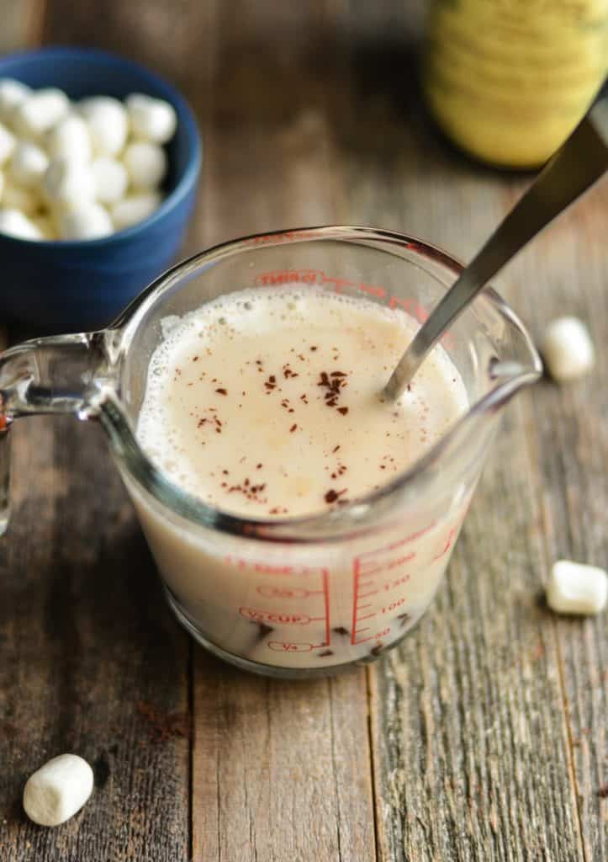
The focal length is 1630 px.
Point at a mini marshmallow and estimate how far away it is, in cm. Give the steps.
Position in the image: (58, 790)
Endpoints: (29, 818), (85, 760)
Size in the image = sqrt((85 - 29)**2 + (818 - 760)**2) = 81 px
Actual size ~ 1.9 cm
Depth = focal length * actual size / size in the image = 1630 * 1.9 / 81 = 38.2 cm
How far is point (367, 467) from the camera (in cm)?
36.8
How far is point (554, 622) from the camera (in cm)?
42.6
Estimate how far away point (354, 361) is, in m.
0.389
